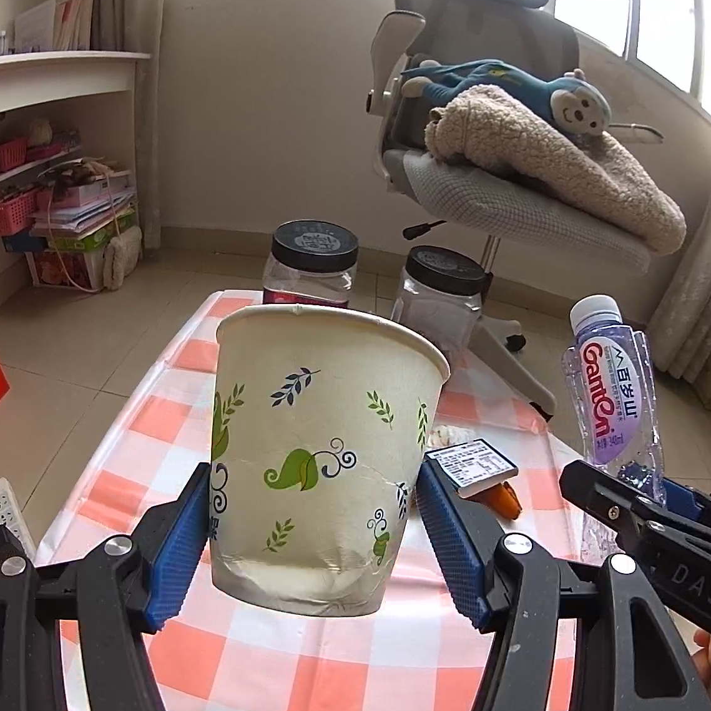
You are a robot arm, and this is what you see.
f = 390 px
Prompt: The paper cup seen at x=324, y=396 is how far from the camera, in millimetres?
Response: 95mm.

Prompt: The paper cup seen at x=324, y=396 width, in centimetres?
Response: 5.8cm.

